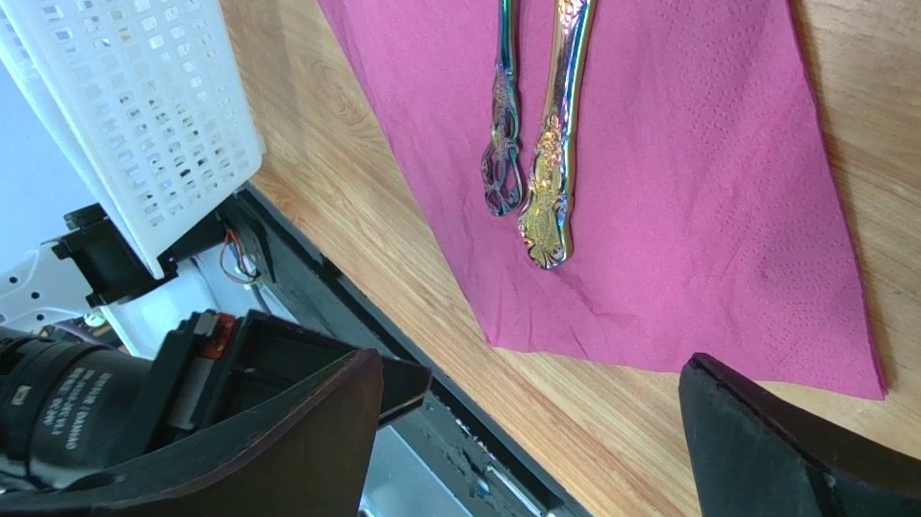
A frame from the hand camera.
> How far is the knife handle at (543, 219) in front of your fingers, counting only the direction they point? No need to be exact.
9 centimeters from the fingertips.
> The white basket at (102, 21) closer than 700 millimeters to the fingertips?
Yep
